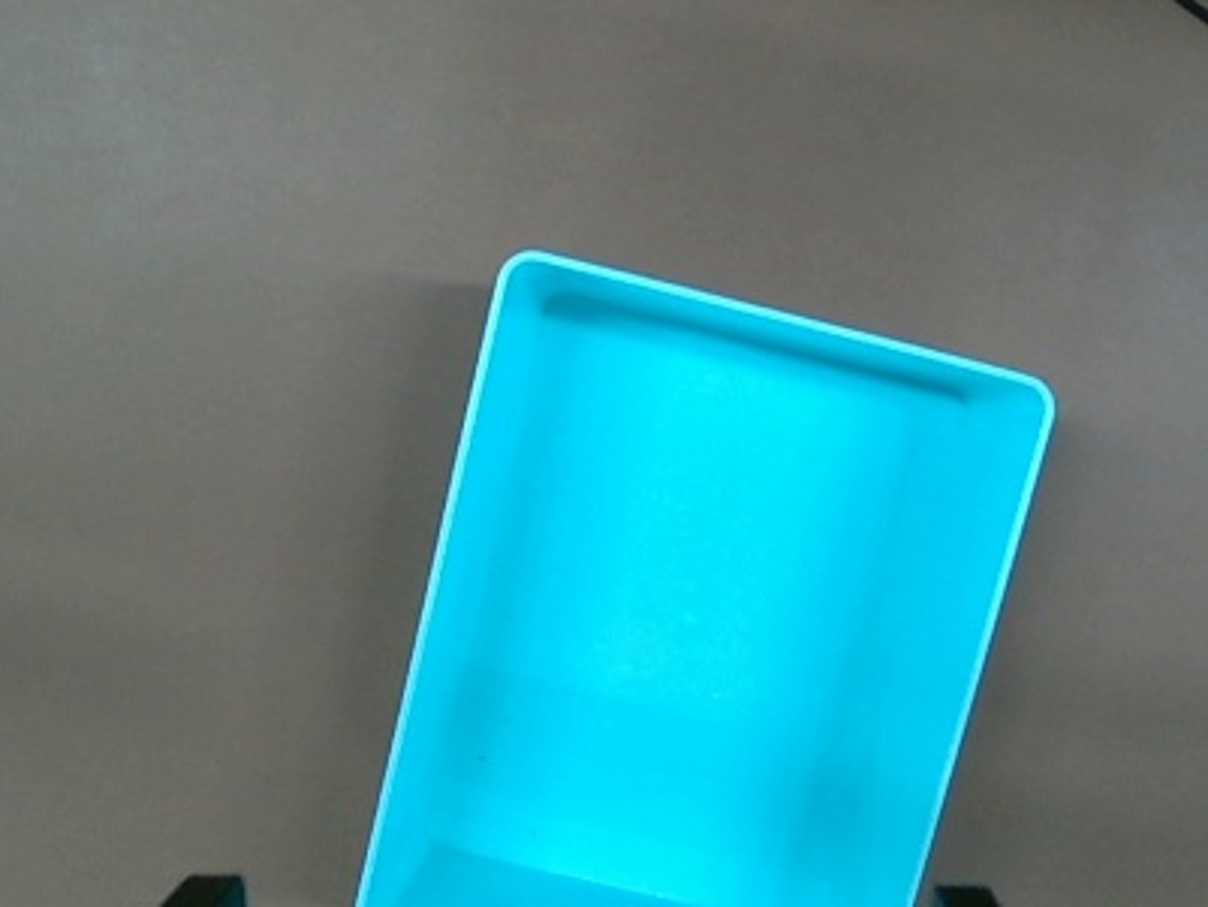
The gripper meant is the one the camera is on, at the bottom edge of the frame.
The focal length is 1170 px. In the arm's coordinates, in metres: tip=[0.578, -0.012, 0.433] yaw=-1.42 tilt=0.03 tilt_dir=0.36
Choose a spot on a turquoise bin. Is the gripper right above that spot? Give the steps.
Turquoise bin: pixel (733, 522)
Where the gripper would land: (651, 520)
Offset right in the image ~ 0.042 m
Offset up in the image ~ -0.001 m
Image right, in the arm's axes = (cos(yaw), sin(yaw)) = (cos(-1.42), sin(-1.42)) = (0.150, -0.989)
Image up, in the arm's axes = (-sin(yaw), cos(yaw)) = (0.989, 0.150)
Move = offset right * image right + offset up * image up = 0.042 * (0.150, -0.989) + (-0.001) * (0.989, 0.150) = (0.005, -0.042) m
New position = tip + move = (0.578, -0.012) + (0.005, -0.042) = (0.583, -0.054) m
Length of the move = sqrt(0.005**2 + (-0.042)**2) = 0.042 m
Lined up (within 0.02 m)? 0.042 >= 0.02, so no
